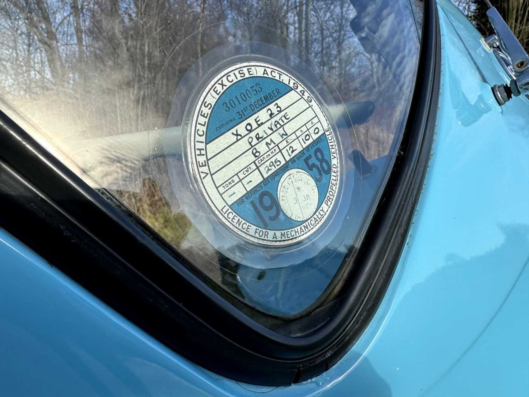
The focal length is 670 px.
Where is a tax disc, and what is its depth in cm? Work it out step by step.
Pixel: (264, 154)
Opposite edges: (236, 64), (293, 242)
Apparent size = √((293 - 236)² + (242 - 64)²) = 187 px
Physical size ≈ 7.5 cm
Distance from the camera = focal length × physical size / apparent size = 670 × 7.5 / 187 = 26.9 cm
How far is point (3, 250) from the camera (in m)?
0.209
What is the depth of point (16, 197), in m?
0.208
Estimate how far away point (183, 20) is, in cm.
25.8
